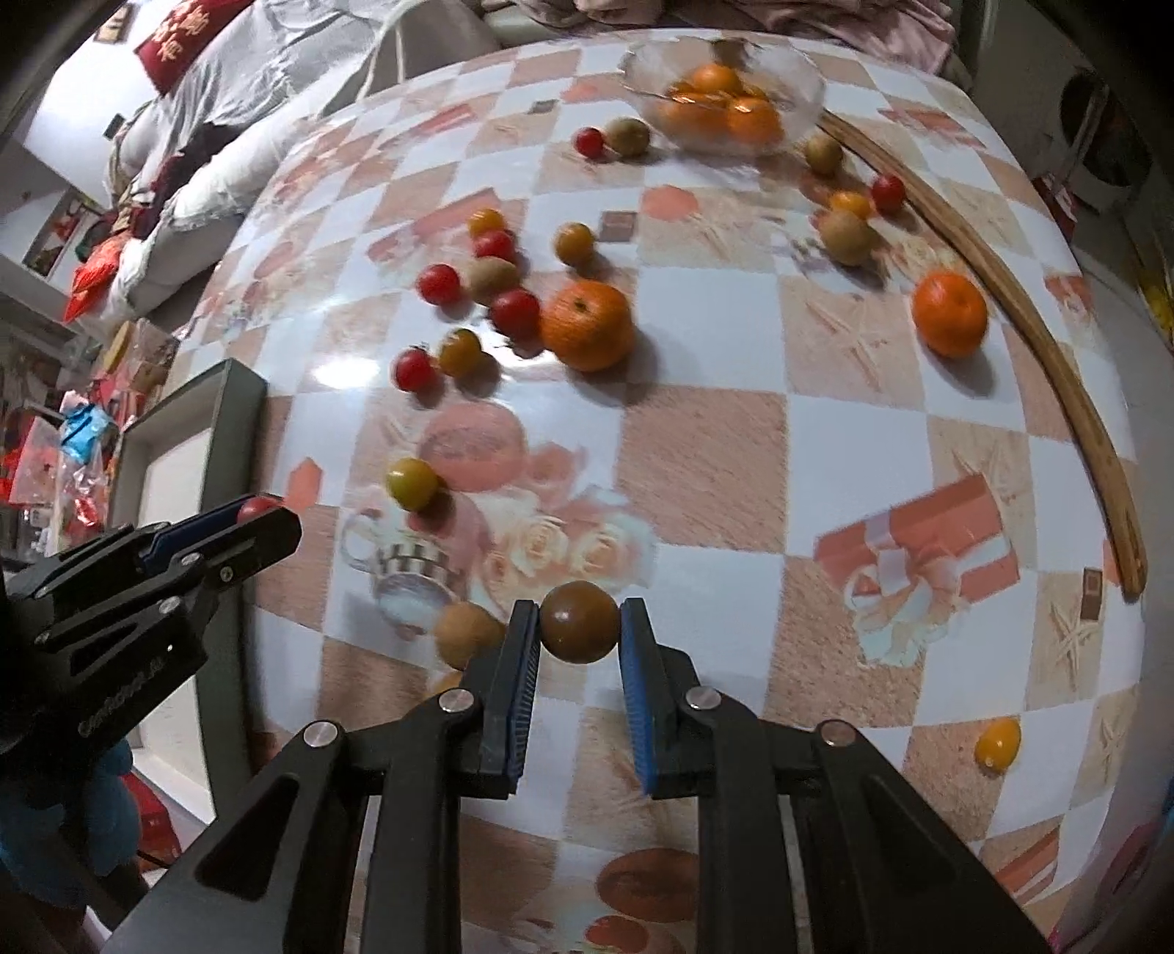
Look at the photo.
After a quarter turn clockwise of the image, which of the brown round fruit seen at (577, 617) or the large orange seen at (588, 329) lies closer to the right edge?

the large orange

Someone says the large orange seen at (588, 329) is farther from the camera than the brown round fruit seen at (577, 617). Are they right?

yes

